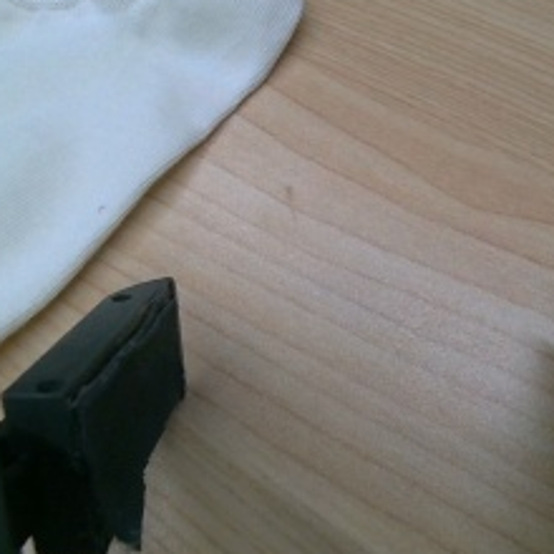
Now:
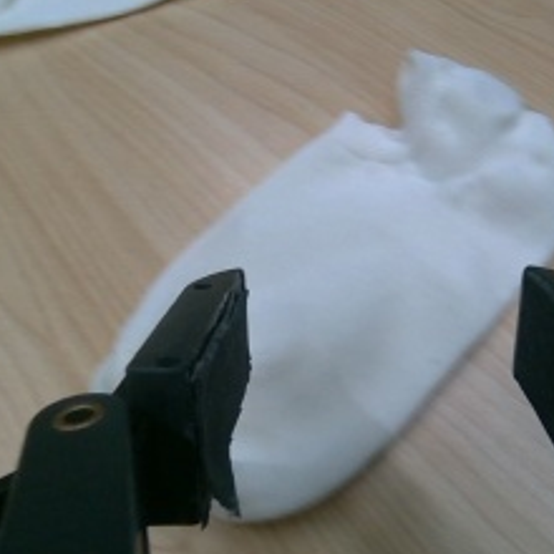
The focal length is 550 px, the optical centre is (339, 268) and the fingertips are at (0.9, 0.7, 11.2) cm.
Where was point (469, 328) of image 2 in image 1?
[153, 165]
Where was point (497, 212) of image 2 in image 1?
[190, 32]
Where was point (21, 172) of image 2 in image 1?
out of view
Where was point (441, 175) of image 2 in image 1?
[121, 4]
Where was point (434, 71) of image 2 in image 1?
out of view
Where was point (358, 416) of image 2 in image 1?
out of view
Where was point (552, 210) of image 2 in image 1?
[255, 14]
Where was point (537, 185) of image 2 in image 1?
out of view
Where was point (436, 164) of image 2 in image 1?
out of view
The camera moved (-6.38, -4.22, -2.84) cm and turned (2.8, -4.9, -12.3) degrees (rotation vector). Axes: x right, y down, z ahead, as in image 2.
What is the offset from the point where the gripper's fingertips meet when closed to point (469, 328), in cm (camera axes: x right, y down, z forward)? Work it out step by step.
Same point in image 1: (153, 165)
Lens distortion: small
With the camera's turn undone = (153, 165) rotated by (-2.8, 4.9, 12.3) degrees = (227, 163)
Shift in x = 227 - 469 = -242 px
Pixels from centre = 227 - 339 = -112 px
Depth = (focal length * move right - pixels from centre * move ahead) / shift = (550 * (-6.38) - (-112) * (-2.84)) / (-242) = (-3509 - 318.08) / (-242) = -3827.08 / (-242) = 15.8 cm
Right of the camera = (x - centre x) * depth / focal length = (469 - 339) * 15.8 / 550 = 3.7 cm
Down from the camera = (y - centre y) * depth / focal length = (328 - 268) * 15.8 / 550 = 1.7 cm
From the fingertips = (right, down, depth) - fingertips = (3.7, 1.7, 15.8) - (0.9, 0.7, 11.2) = (2.8, 1.0, 4.6) cm
If I closed now, would that point be between the fingertips? no
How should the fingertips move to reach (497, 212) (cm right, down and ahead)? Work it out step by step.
Same point in image 1: (190, 32)
Lens distortion: small
With the camera's turn undone = (190, 32) rotated by (-2.8, 4.9, 12.3) degrees = (290, 46)
Shift in x = 290 - 497 = -207 px
Pixels from centre = 290 - 339 = -49 px
Depth = (focal length * move right - pixels from centre * move ahead) / shift = (550 * (-6.38) - (-49) * (-2.84)) / (-207) = (-3509 - 139.16) / (-207) = -3648.16 / (-207) = 17.6 cm
Right of the camera = (x - centre x) * depth / focal length = (497 - 339) * 17.6 / 550 = 5.1 cm
Down from the camera = (y - centre y) * depth / focal length = (212 - 268) * 17.6 / 550 = -1.8 cm
From the fingertips = (right, down, depth) - fingertips = (5.1, -1.8, 17.6) - (0.9, 0.7, 11.2) = (4.2, -2.5, 6.4) cm
If I closed now, would that point be between the fingertips? no
